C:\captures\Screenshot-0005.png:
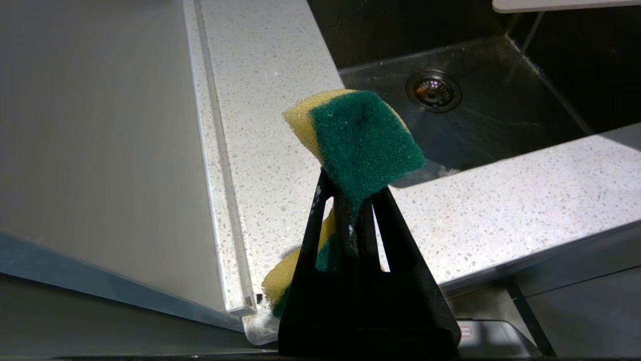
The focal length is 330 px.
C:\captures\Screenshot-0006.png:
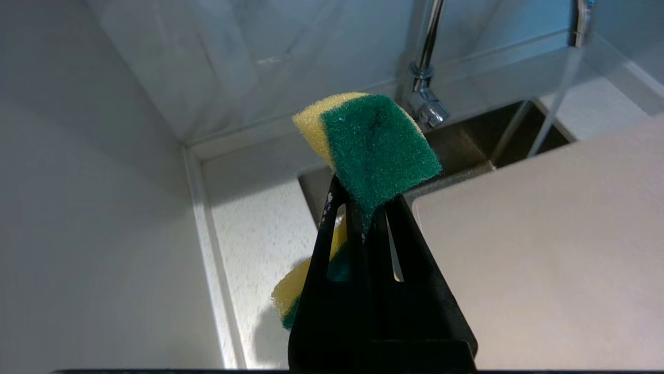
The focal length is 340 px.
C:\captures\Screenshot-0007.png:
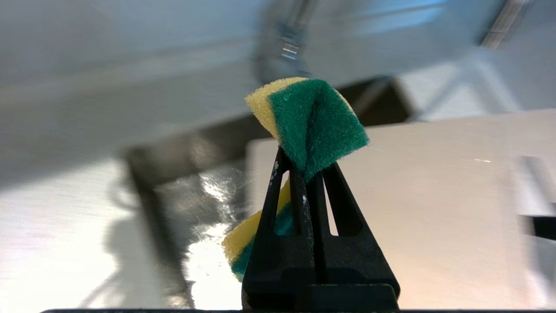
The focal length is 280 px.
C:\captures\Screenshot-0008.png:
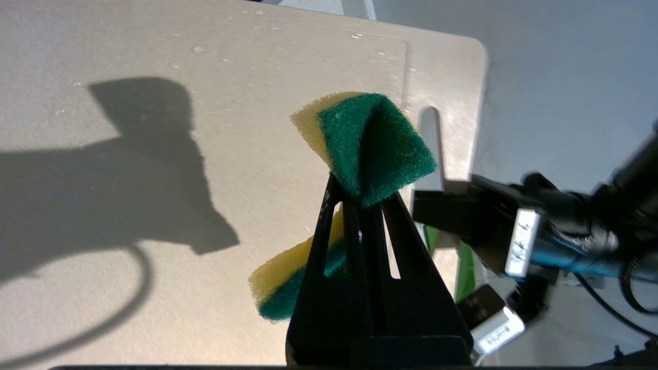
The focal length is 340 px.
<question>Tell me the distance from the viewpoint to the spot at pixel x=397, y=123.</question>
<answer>About 99 millimetres from the camera.</answer>
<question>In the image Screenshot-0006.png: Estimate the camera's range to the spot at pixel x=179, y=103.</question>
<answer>Depth: 550 millimetres.</answer>
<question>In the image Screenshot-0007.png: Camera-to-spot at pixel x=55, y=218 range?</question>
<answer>342 millimetres from the camera.</answer>
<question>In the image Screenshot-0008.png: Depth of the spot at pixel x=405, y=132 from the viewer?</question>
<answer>Maybe 98 millimetres.</answer>
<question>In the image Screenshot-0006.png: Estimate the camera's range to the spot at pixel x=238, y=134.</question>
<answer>It's roughly 633 millimetres from the lens.</answer>
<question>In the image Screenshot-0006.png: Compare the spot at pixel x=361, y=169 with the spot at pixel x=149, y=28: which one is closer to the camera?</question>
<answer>The spot at pixel x=361, y=169 is in front.</answer>
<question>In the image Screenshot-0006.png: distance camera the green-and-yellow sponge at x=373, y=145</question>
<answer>It's about 94 millimetres away.</answer>
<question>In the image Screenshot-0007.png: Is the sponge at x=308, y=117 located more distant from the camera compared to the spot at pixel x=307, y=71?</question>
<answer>no</answer>
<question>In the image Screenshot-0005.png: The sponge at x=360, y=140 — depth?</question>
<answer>It's about 94 millimetres away.</answer>
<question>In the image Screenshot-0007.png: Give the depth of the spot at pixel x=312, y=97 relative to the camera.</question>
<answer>Close to 95 millimetres.</answer>
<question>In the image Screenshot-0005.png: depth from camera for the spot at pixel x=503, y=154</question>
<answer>It's 628 millimetres away.</answer>
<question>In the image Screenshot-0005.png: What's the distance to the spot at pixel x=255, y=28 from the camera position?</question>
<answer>About 465 millimetres from the camera.</answer>
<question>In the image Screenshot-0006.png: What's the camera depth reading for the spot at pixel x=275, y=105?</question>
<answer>I'd estimate 620 millimetres.</answer>
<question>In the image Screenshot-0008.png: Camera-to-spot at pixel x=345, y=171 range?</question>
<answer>98 millimetres.</answer>
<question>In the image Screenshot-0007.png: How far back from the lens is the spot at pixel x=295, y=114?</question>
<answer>Roughly 94 millimetres from the viewpoint.</answer>
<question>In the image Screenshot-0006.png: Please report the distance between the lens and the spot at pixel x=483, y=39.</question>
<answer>I'd say 675 millimetres.</answer>
